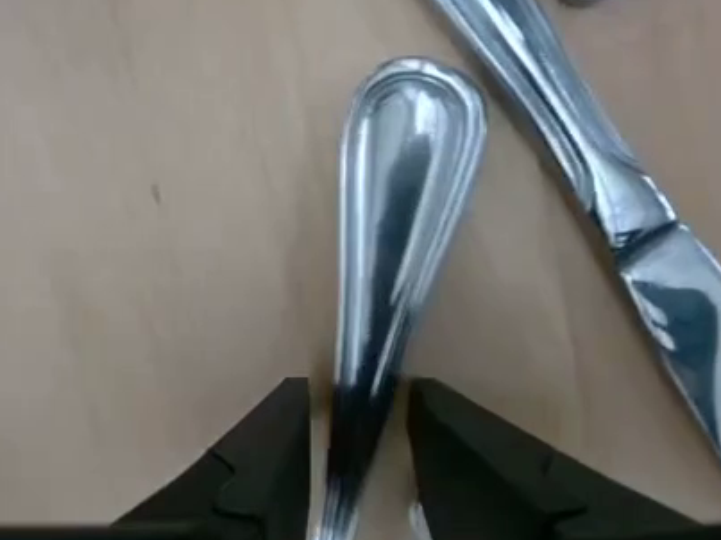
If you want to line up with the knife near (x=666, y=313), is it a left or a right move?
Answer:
Right, no doubt.
